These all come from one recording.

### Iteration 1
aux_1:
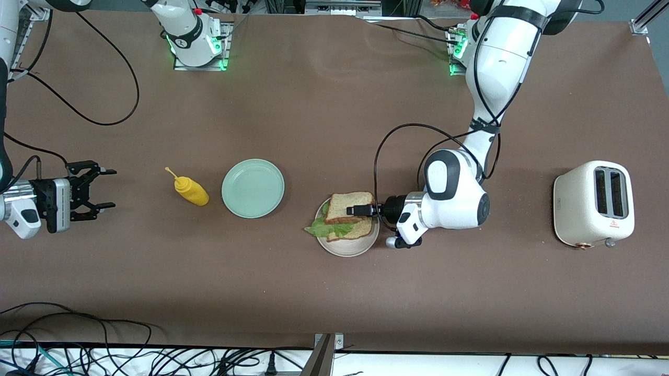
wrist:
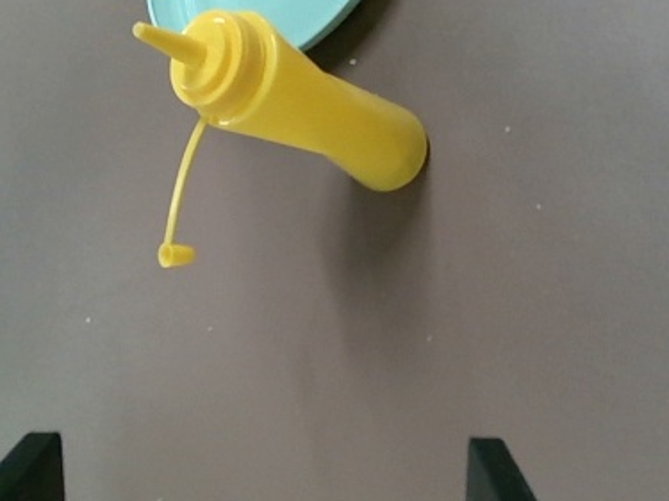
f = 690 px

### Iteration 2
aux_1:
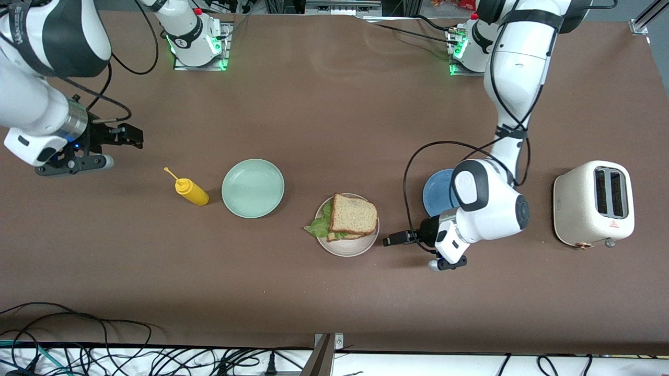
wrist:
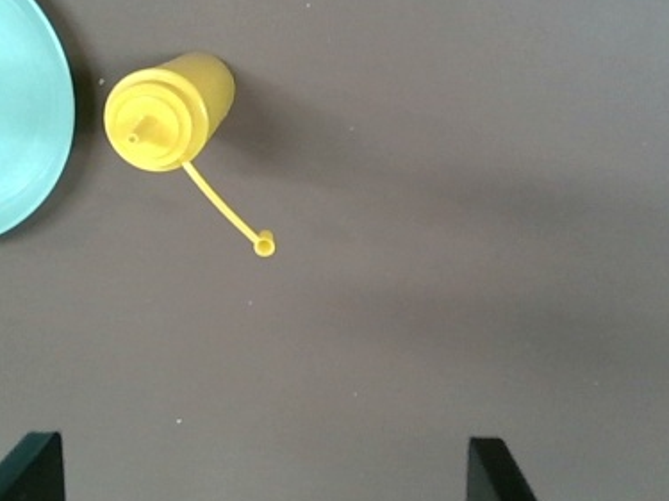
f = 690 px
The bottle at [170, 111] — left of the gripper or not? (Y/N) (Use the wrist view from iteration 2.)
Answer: Y
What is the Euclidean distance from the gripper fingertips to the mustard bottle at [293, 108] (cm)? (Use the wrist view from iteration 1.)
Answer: around 14.7 cm
